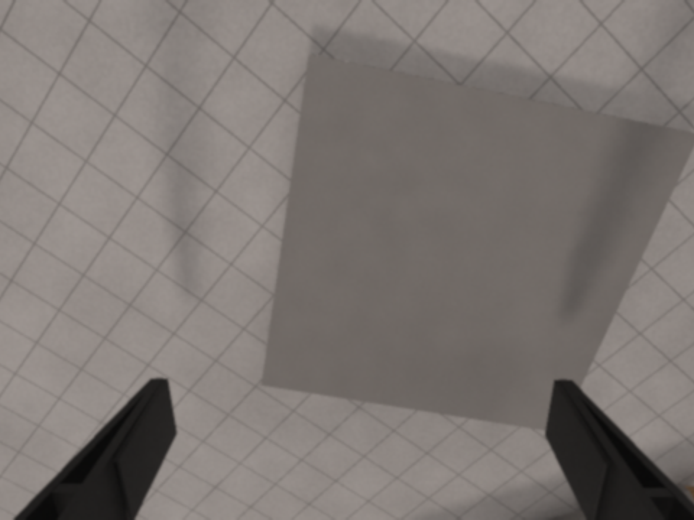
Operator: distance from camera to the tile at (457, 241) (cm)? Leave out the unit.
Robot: 10.0
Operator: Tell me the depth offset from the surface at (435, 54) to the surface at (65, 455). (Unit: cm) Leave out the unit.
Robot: 4.1
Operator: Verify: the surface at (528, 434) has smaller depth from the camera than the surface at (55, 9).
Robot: No
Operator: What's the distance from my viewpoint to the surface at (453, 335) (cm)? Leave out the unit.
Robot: 10.9
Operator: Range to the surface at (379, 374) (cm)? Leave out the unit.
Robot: 11.3
